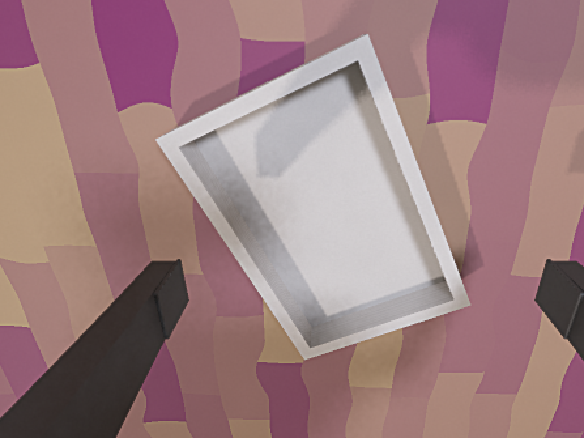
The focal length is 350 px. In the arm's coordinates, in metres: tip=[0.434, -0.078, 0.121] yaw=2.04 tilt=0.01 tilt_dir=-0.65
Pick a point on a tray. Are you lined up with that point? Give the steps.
Tray: pixel (323, 202)
Going straight down, the gripper lands at: (355, 217)
Gap right in the picture ≈ -0.013 m
Gap up in the picture ≈ 0.007 m
Picture right, in the arm's axes = (cos(yaw), sin(yaw)) = (cos(2.04), sin(2.04)) = (-0.452, 0.892)
Picture up, in the arm's axes = (-sin(yaw), cos(yaw)) = (-0.892, -0.452)
Move = gap right × picture right + gap up × picture up = -0.013 × (-0.452, 0.892) + 0.007 × (-0.892, -0.452) = (0.000, -0.015) m
Goal = tip + move = (0.434, -0.078) + (0.000, -0.015) = (0.434, -0.093) m
Length of the move = √(0.000² + (-0.015)²) = 0.015 m
Lined up (within 0.02 m)? 0.015 < 0.02, so yes
